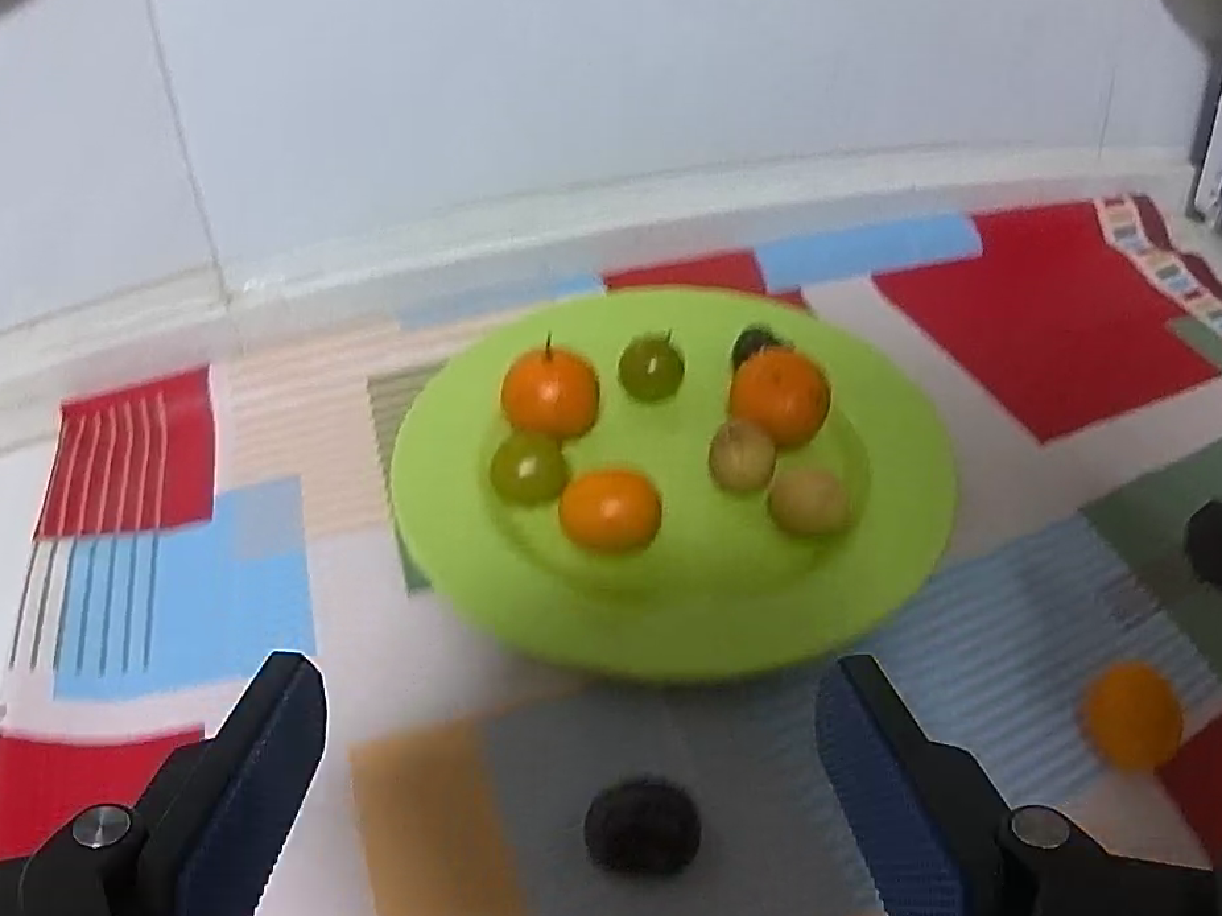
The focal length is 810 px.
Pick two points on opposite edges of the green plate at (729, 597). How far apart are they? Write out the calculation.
Real size: about 21.1 cm
Edges: (391, 485), (954, 485)
Size in the image = 954 - 391 = 563 px
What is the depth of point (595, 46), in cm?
35.0
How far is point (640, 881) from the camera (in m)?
0.199
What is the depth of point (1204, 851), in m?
0.173
